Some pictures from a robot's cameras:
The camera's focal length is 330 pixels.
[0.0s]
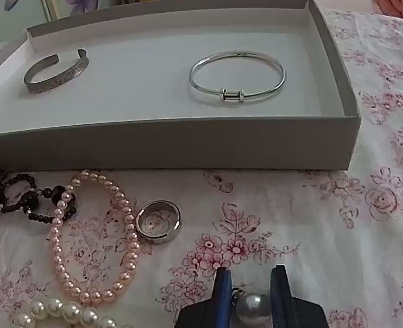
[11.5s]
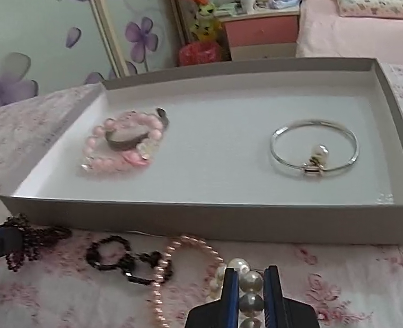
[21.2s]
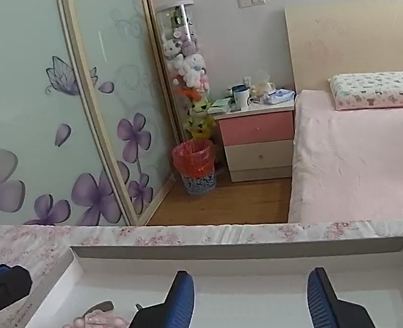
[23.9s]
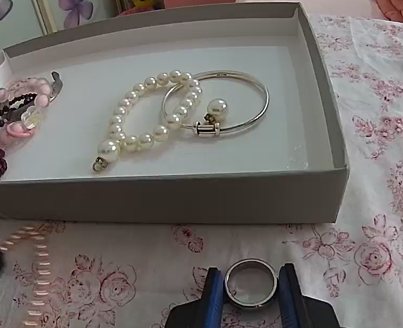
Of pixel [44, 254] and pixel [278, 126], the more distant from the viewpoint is pixel [278, 126].
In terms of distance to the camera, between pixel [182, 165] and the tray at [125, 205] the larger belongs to pixel [182, 165].
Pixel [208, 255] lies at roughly 5.4 in from the camera.
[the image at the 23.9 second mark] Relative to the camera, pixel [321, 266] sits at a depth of 4.9 in.
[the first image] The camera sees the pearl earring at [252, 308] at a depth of 4.5 in.
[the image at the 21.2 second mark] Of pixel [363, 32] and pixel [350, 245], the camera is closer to pixel [350, 245].
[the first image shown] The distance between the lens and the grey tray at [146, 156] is 6.6 in.
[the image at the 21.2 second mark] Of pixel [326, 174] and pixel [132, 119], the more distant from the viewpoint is pixel [132, 119].
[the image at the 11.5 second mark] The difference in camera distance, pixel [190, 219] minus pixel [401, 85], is -4.4 in.
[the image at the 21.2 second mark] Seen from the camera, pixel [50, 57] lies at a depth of 51.3 in.
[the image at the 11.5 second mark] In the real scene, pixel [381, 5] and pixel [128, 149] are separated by 65.2 in, point to point.
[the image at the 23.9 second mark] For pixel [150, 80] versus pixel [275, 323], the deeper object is pixel [150, 80].
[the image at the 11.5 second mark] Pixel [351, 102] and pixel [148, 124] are 7.7 in apart.
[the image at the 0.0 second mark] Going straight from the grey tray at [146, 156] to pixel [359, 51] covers 8.4 in.
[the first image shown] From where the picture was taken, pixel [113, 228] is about 6.2 in away.
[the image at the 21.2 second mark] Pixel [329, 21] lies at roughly 69.8 in from the camera.
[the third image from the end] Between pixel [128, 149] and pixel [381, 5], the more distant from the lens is pixel [381, 5].
